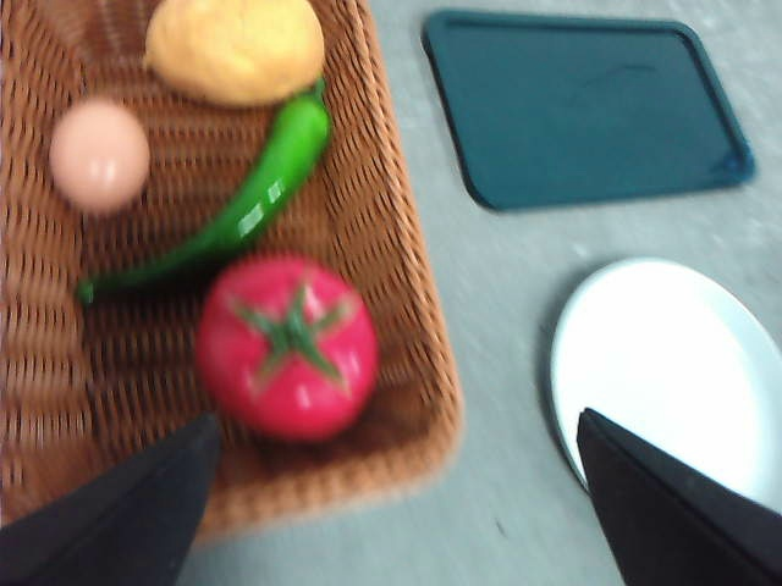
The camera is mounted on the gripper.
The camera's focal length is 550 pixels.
### Sliding the camera sideways to centre the basket at <99, 381>, which way should it move, left or right?
Left.

### If y grows downward from the top of the photo, does the long green pepper at <299, 134> have a bigger y than the tomato at <286, 341>?
No.

### Measuring the long green pepper at <299, 134>'s sideways offset from the gripper along the camera's right-to-left axis, is it positive or negative?
Positive.

